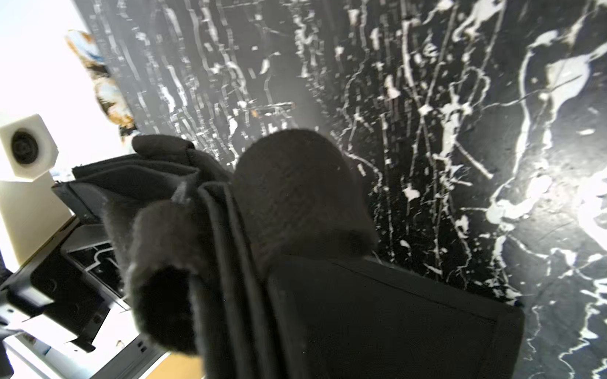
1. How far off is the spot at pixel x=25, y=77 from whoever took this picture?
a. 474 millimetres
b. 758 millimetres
a
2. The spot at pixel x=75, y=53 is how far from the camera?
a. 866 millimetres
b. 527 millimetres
b
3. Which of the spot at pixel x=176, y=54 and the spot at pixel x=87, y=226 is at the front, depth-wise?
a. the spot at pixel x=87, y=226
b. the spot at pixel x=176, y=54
a
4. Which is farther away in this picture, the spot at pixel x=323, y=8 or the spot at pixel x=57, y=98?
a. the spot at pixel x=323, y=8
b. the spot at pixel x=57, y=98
b
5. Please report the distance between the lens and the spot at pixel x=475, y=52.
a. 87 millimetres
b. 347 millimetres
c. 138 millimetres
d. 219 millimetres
c
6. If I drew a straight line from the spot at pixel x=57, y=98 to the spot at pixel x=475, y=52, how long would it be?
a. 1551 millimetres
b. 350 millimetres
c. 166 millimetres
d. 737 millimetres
d
